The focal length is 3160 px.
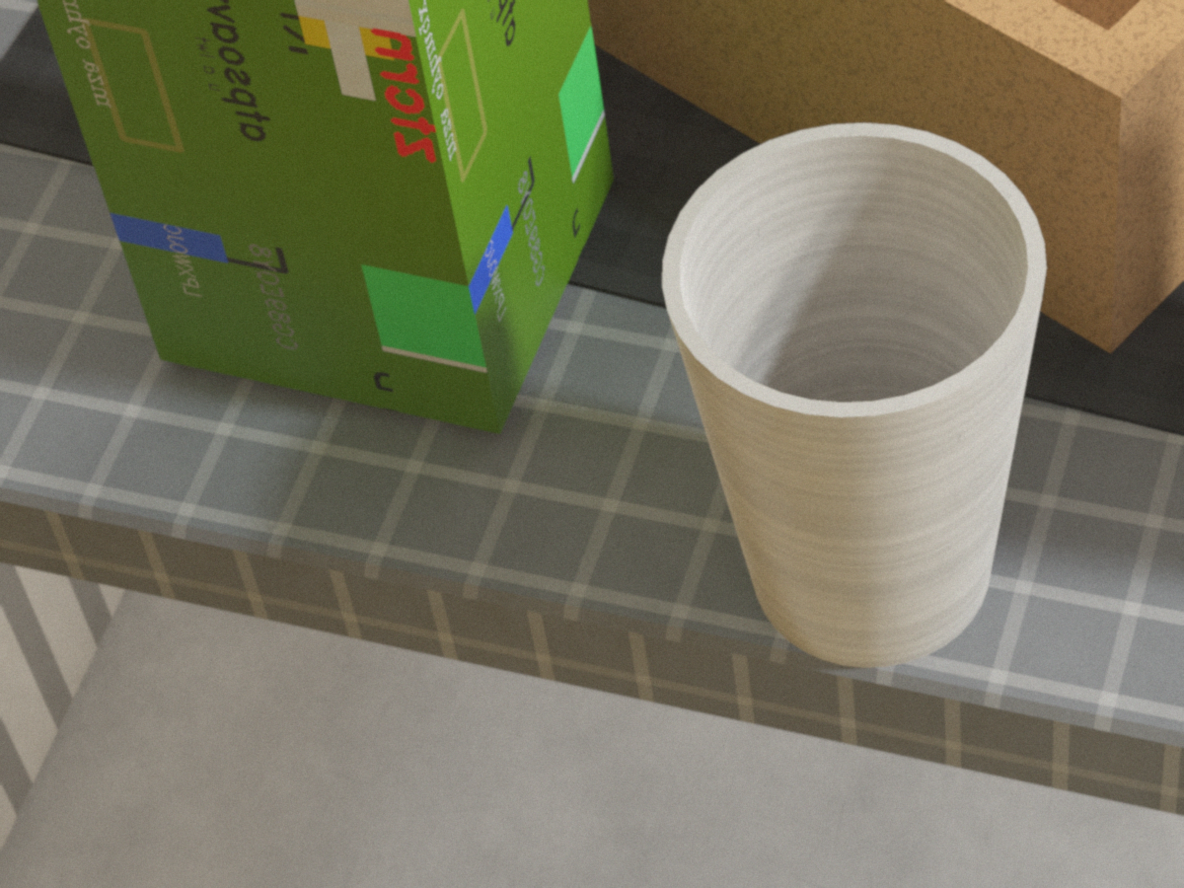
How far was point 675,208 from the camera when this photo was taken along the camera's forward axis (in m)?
0.671

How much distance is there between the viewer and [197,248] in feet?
2.039

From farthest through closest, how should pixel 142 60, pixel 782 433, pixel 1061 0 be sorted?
pixel 1061 0 > pixel 142 60 > pixel 782 433

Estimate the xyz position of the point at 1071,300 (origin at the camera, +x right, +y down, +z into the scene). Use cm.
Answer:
(9.6, -2.9, 63.3)

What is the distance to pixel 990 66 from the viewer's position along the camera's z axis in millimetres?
599

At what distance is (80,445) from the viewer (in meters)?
0.651

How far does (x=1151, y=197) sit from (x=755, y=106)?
9.8cm

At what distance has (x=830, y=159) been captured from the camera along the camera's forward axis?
1.840 feet

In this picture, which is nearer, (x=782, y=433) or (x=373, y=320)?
(x=782, y=433)

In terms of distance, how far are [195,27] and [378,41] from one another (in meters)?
0.037

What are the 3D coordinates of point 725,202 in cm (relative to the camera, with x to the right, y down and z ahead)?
(2.4, -4.3, 55.6)

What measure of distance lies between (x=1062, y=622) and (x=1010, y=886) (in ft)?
2.925

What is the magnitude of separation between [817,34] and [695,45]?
0.145 ft

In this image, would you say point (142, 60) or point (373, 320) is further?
point (373, 320)

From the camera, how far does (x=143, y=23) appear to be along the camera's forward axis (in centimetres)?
57.0

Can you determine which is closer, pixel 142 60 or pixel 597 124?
pixel 142 60

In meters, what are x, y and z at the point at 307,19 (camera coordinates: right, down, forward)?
(-0.050, -0.074, 0.553)

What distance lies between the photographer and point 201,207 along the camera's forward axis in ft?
2.001

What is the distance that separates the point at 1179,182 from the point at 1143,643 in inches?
3.63

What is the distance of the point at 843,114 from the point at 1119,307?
0.230ft

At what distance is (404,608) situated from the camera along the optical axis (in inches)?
24.83

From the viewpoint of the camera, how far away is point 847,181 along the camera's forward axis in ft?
1.852

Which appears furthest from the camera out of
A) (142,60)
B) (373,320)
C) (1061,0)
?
(1061,0)
